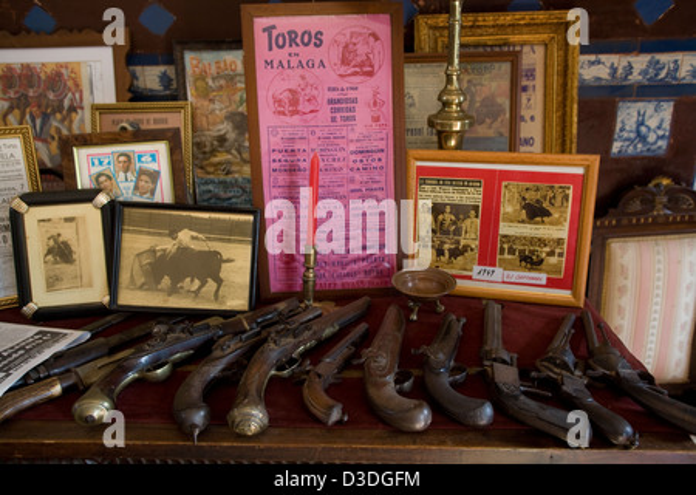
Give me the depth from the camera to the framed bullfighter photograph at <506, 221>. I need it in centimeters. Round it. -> It's roughly 137 cm from the lens.
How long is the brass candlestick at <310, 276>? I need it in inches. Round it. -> Roughly 4 in at its longest.
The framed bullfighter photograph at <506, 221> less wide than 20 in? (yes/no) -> Yes.
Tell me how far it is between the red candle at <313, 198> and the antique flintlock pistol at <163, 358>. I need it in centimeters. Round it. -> They're about 34 cm apart.
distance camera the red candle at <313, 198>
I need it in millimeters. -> It's 1319 mm away.
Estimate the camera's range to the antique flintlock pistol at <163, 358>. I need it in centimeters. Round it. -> Somewhere near 119 cm.
